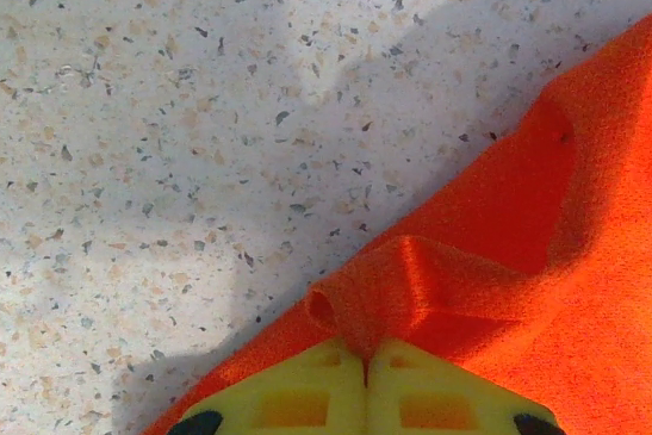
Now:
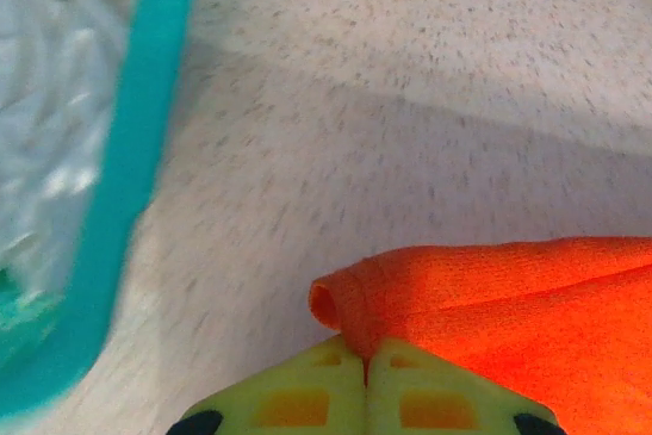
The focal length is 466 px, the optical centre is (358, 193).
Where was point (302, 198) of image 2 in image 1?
[139, 14]
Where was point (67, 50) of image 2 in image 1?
out of view
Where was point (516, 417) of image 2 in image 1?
on the gripper
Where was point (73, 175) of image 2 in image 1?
out of view
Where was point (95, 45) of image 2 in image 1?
out of view
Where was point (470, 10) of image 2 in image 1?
out of view
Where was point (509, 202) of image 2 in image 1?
[548, 19]
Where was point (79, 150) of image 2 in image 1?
out of view
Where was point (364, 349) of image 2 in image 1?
on the gripper
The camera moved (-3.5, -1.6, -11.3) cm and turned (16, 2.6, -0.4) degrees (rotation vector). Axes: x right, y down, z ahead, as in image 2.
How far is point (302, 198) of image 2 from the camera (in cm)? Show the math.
Same point in image 1: (139, 14)
Lens distortion: small
With the camera's turn undone = (139, 14) rotated by (-16, -2.6, 0.4) degrees = (128, 148)
Shift in x = 128 - 302 = -174 px
Pixels from centre = 128 - 358 = -230 px
Depth = (focal length · move right - pixels from centre · move ahead) / shift = (466 · (-3.5) - (-230) · (-11.3)) / (-174) = (-1631 - 2599) / (-174) = -4230 / (-174) = 24.3 cm
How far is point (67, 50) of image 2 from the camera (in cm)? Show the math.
Same point in image 1: out of view, so can't triangulate
Depth ≈ 22.0 cm
